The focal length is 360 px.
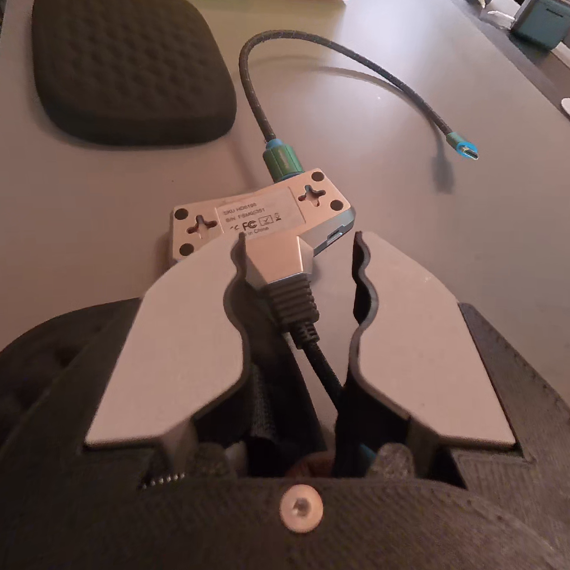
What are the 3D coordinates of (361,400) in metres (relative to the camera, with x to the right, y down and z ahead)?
(0.015, 0.022, 0.073)

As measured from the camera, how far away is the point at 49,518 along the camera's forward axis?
0.056 meters

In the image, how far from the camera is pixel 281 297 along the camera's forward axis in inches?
6.17

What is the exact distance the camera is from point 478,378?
2.90 inches

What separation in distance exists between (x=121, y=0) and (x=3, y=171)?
18.5cm

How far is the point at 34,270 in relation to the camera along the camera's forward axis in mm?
179

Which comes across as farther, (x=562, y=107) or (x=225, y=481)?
(x=562, y=107)

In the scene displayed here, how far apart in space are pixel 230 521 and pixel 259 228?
0.453ft

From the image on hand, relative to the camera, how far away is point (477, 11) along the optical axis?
54.1 centimetres

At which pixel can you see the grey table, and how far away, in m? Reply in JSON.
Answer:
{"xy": [525, 294], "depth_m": 0.247}

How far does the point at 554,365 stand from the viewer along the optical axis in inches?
8.75

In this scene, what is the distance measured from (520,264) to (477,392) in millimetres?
239

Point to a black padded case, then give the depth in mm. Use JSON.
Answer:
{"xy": [130, 63], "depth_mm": 242}

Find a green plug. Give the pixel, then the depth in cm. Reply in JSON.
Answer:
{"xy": [280, 164], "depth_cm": 20.6}

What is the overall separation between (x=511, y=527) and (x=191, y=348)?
0.062m

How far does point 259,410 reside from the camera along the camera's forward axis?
0.499 ft

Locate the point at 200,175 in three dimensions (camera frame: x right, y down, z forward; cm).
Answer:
(-5.4, -7.2, 23.3)

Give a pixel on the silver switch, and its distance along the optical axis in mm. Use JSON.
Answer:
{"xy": [256, 223], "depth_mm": 179}

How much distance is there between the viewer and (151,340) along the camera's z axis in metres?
0.083

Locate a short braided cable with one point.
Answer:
[337, 49]

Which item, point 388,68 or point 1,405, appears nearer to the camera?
point 1,405
